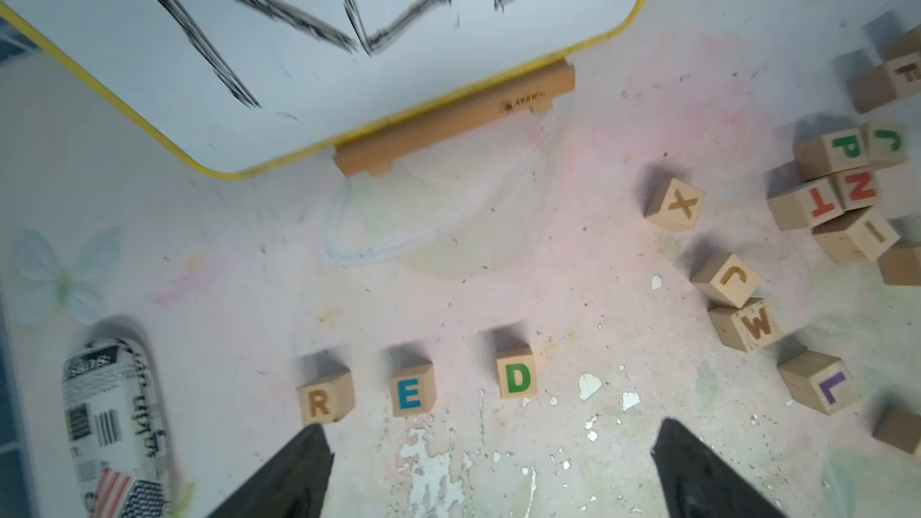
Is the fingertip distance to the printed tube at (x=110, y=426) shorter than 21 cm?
nope
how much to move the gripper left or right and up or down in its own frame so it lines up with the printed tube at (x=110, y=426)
left: 29.9 cm, then down: 16.7 cm
